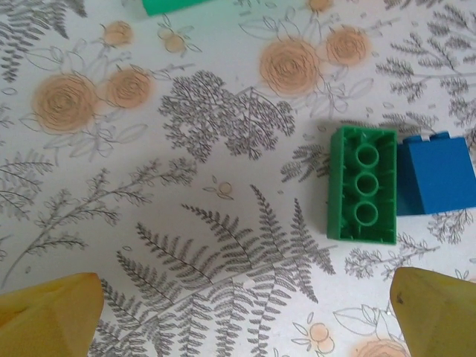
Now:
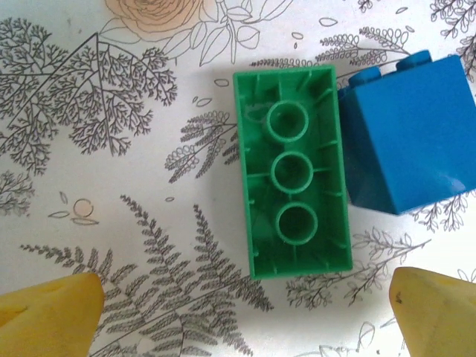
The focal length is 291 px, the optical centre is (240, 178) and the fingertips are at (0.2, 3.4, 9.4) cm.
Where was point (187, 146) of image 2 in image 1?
[295, 162]
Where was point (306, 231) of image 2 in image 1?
[370, 219]
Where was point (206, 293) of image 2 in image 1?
[293, 255]
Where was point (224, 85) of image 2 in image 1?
[323, 130]
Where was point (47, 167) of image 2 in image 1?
[208, 159]
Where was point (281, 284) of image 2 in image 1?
[342, 258]
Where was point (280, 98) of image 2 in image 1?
[361, 143]
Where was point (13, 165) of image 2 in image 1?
[187, 154]
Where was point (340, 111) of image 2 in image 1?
[397, 156]
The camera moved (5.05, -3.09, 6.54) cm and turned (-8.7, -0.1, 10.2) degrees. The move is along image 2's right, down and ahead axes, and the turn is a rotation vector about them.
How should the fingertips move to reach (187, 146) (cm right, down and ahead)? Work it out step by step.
Match in image 1: (295, 162)
Lens distortion: small
Without the rotation = (295, 162) rotated by (8.7, 0.1, -10.2) degrees = (289, 107)
Parallax in x = 289 - 187 = 102 px
Pixels from centre = 289 - 240 = 49 px
Depth = (focal length * move right - pixels from centre * move ahead) / parallax = (291 * 5.05 - 49 * 6.54) / 102 = (1469.55 - 320.46) / 102 = 1149.09 / 102 = 11.3 cm
Right of the camera = (x - centre x) * depth / focal length = (187 - 240) * 11.3 / 291 = -2.1 cm
Down from the camera = (y - centre y) * depth / focal length = (146 - 178) * 11.3 / 291 = -1.2 cm
Offset = (right, down, depth) - fingertips = (-2.1, -1.2, 11.3) - (0.2, 3.4, 9.4) = (-2.3, -4.6, 1.9) cm
Would closing now pinch that exact spot? no
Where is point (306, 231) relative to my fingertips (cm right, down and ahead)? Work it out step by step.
Match in image 1: (370, 219)
Lens distortion: small
Without the rotation = (370, 219) rotated by (8.7, 0.1, -10.2) degrees = (371, 151)
Parallax in y = 151 - 231 = -80 px
Pixels from centre = 151 - 178 = -27 px
Depth = (focal length * move down - pixels from centre * move ahead) / parallax = (291 * (-3.09) - (-27) * 6.54) / (-80) = (-899.19 - (-176.58)) / (-80) = -722.61 / (-80) = 9.0 cm
Right of the camera = (x - centre x) * depth / focal length = (306 - 240) * 9.0 / 291 = 2.0 cm
Down from the camera = (y - centre y) * depth / focal length = (231 - 178) * 9.0 / 291 = 1.6 cm
Offset = (right, down, depth) - fingertips = (2.0, 1.6, 9.0) - (0.2, 3.4, 9.4) = (1.8, -1.8, -0.4) cm
Would closing now pinch that exact spot? maybe
